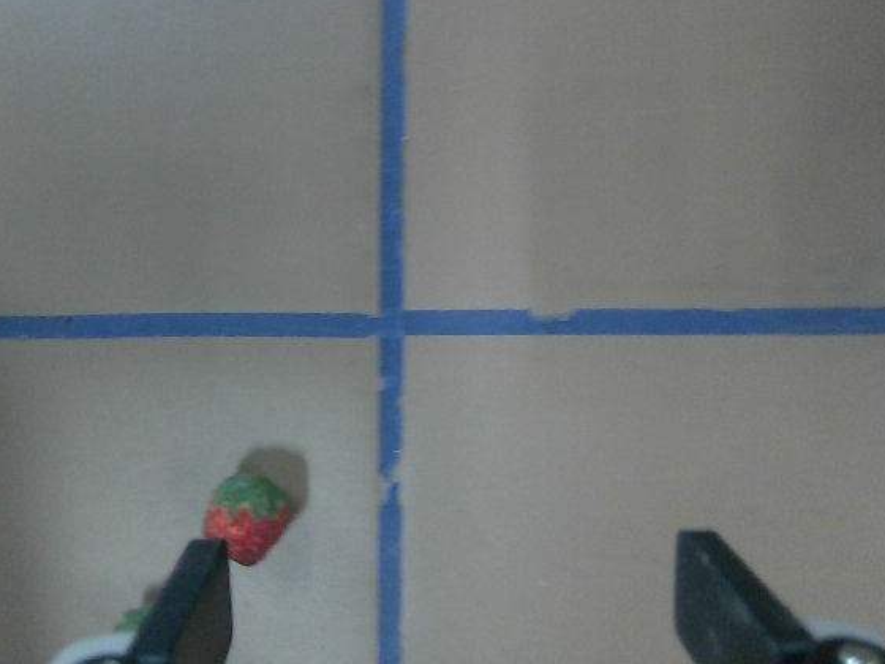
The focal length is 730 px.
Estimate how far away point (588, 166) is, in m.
0.274
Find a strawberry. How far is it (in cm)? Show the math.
Position in the image: (248, 514)
Edge pixels: (216, 490), (276, 540)
Size in the image = √((276 − 216)² + (540 − 490)²) = 78 px
Physical size ≈ 3.0 cm
Depth = focal length × physical size / size in the image = 730 × 3.0 / 78 = 28.1 cm
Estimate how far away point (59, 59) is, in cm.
30.1
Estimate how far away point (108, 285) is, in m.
0.303
